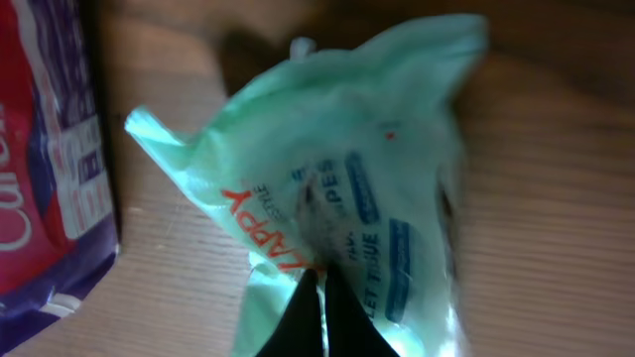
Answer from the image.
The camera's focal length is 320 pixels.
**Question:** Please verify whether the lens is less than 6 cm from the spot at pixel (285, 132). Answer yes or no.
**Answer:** no

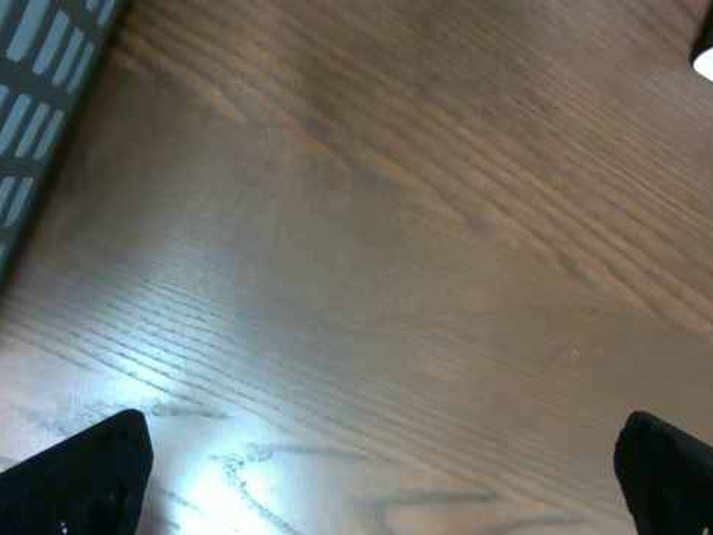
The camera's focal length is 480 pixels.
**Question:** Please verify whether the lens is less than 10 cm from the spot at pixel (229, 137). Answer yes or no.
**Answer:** no

